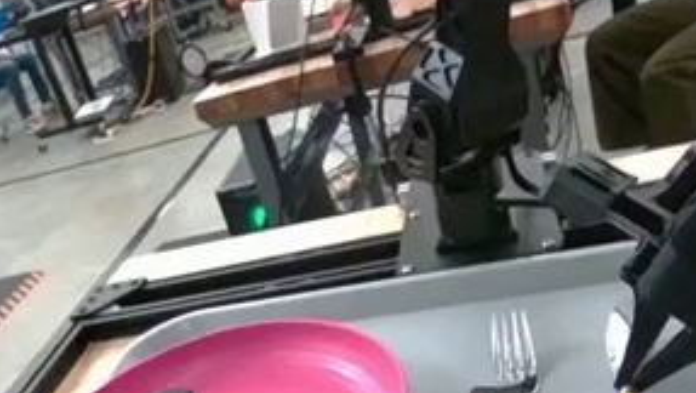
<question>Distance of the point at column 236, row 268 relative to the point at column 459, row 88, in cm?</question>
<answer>29.1 cm</answer>
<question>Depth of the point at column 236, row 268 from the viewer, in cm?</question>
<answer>74.4 cm</answer>
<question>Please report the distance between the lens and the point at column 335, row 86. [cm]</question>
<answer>168.8 cm</answer>
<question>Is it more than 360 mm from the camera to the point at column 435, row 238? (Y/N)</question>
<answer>Y</answer>
